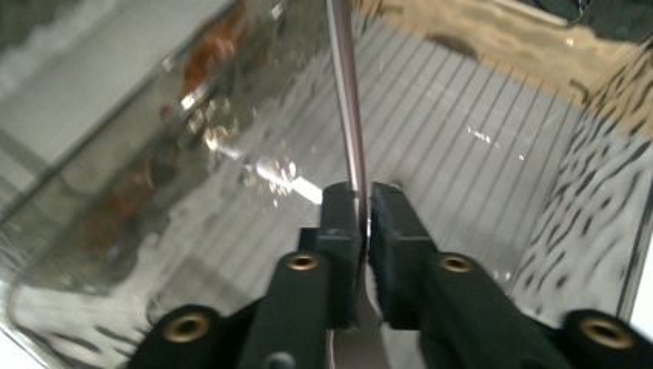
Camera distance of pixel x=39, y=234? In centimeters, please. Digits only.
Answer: 11.9
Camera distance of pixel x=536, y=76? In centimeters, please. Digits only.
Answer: 21.2
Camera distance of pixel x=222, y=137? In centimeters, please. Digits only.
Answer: 20.1
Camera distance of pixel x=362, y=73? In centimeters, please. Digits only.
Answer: 21.9
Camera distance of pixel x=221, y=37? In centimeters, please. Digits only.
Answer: 14.4
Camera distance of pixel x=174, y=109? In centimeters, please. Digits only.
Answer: 14.5
